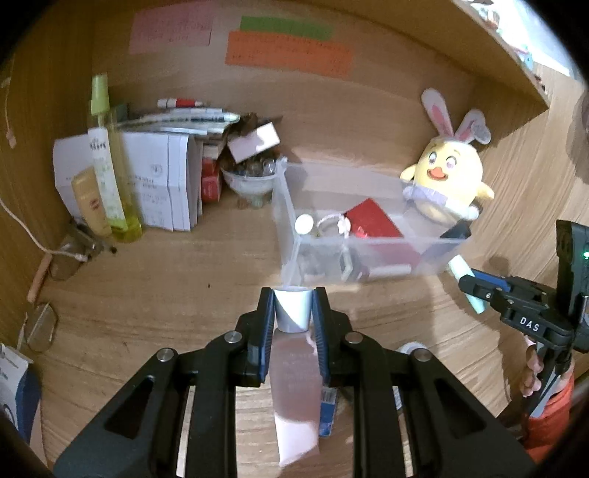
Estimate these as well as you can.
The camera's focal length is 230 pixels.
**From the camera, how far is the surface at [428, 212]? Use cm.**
around 34.3 centimeters

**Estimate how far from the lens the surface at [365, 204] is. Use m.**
around 0.336 meters

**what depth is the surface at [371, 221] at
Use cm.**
around 32.1 centimeters

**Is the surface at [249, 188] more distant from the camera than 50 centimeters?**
no

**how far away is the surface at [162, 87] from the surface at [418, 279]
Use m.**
around 0.504 meters

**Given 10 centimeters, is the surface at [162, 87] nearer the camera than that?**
no

